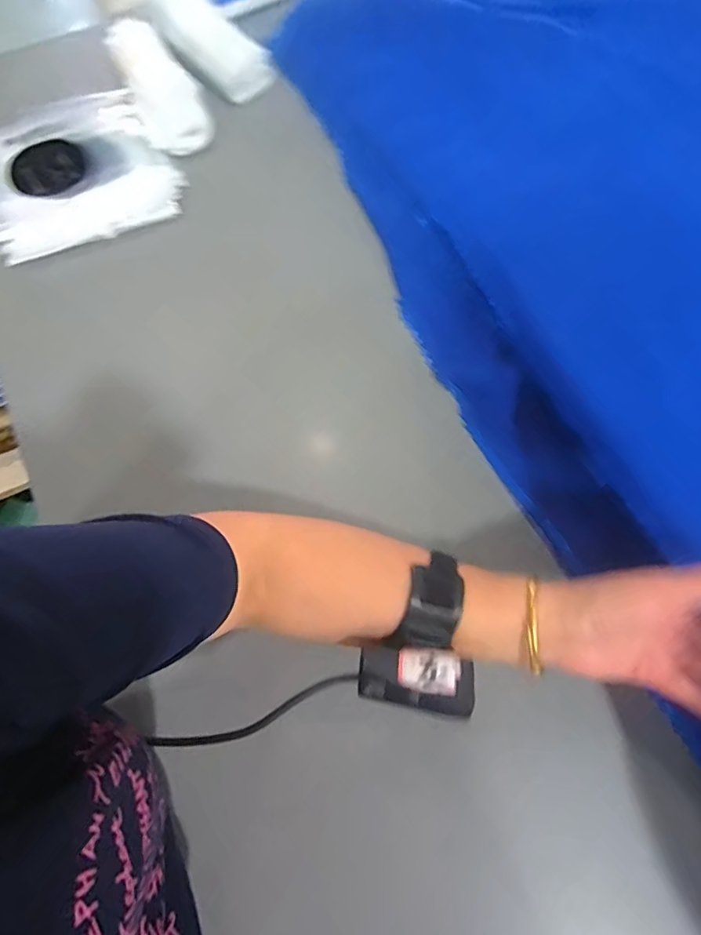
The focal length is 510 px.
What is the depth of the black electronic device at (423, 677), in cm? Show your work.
Edges: (358, 672), (474, 689)
True size ≈ 7.1 cm
Size in the image = √((474 − 358)² + (689 − 672)²) = 117 px
Depth = focal length × true size / size in the image = 510 × 7.1 / 117 = 30.9 cm
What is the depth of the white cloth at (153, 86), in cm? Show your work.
Edges: (129, 17), (192, 154)
True size ≈ 19.9 cm
Size in the image = √((192 − 129)² + (154 − 17)²) = 151 px
Depth = focal length × true size / size in the image = 510 × 19.9 / 151 = 67.2 cm
